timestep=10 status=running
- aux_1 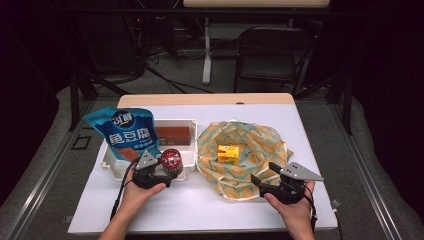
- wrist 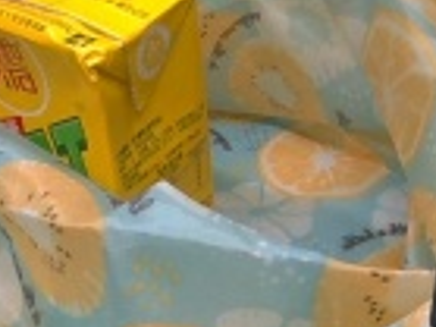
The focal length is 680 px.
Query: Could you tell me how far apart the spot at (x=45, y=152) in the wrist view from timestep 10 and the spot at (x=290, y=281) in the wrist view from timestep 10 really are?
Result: 0.08 m.
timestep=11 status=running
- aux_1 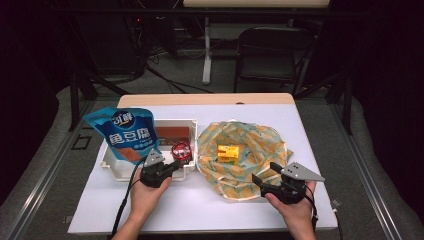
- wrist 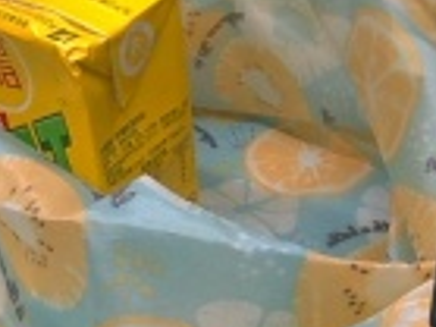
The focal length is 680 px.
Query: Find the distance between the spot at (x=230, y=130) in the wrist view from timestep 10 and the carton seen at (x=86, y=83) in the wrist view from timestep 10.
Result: 0.14 m.
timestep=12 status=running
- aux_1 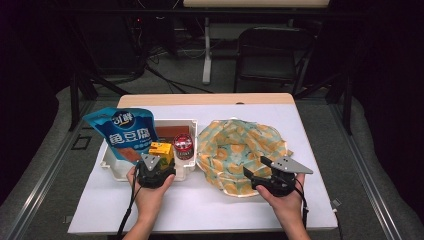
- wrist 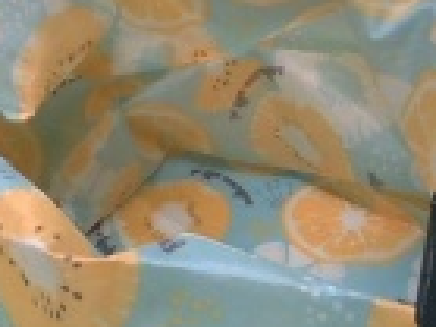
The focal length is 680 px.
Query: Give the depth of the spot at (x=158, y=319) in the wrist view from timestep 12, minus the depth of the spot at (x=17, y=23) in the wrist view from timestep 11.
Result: -0.04 m.
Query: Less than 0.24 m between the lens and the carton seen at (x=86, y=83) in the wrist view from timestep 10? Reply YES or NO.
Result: YES.
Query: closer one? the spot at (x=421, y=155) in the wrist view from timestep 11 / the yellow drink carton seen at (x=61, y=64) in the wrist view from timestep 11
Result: The yellow drink carton seen at (x=61, y=64) in the wrist view from timestep 11.
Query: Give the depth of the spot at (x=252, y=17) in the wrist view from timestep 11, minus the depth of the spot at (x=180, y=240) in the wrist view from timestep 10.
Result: 0.12 m.
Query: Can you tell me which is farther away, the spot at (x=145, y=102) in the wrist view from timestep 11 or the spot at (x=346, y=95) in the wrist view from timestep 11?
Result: The spot at (x=346, y=95) in the wrist view from timestep 11.
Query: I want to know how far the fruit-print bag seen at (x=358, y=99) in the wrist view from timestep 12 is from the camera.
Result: 0.24 m.
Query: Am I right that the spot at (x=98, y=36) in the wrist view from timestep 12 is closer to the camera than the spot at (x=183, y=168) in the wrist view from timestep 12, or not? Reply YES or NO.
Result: YES.
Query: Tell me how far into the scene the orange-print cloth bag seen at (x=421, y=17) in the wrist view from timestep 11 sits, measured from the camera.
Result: 0.21 m.
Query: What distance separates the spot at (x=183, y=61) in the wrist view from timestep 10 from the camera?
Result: 0.19 m.
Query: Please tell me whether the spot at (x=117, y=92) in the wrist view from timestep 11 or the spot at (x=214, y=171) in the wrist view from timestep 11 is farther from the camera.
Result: The spot at (x=214, y=171) in the wrist view from timestep 11.
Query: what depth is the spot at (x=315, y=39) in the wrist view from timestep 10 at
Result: 0.26 m.
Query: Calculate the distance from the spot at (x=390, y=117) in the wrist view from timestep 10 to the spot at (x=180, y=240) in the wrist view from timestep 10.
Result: 0.10 m.
